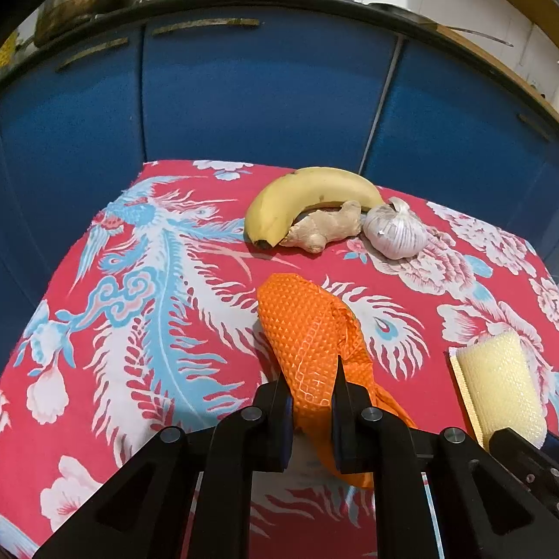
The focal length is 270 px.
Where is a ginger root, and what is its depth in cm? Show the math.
Pixel: (329, 224)
Opposite edges: (313, 211), (328, 243)
Apparent span = √((328 - 313)² + (243 - 211)²) = 35 px
Real span ≈ 2.7 cm
Depth = focal length × real span / apparent span = 270 × 2.7 / 35 = 20.8 cm
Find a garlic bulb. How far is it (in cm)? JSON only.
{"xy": [396, 231], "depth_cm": 19.4}
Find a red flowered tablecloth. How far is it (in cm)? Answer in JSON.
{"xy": [118, 300], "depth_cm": 14.0}
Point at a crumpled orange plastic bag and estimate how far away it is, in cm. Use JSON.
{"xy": [312, 339], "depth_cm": 9.9}
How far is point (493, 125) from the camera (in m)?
0.360
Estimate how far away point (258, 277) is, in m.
0.176
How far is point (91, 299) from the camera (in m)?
0.135
